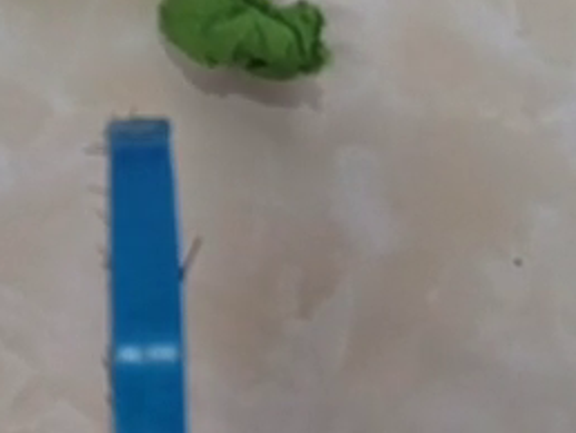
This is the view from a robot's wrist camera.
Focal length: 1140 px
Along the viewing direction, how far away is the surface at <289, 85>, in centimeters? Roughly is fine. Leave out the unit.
26

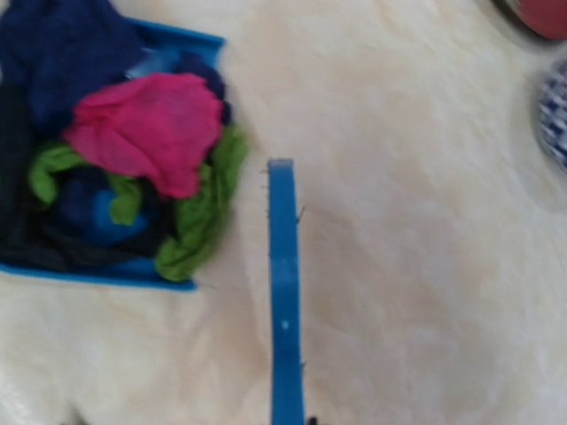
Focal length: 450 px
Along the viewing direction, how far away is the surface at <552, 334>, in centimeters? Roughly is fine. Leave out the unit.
33

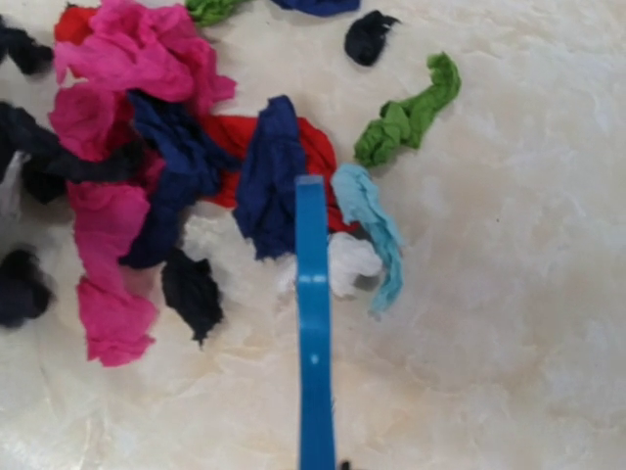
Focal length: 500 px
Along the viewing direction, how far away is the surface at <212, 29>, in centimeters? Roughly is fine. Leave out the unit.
28

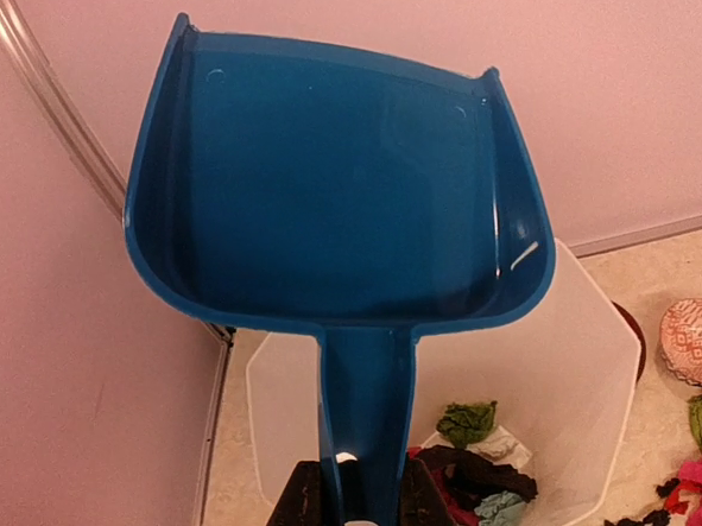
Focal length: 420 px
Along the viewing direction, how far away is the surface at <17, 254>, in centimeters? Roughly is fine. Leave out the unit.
35

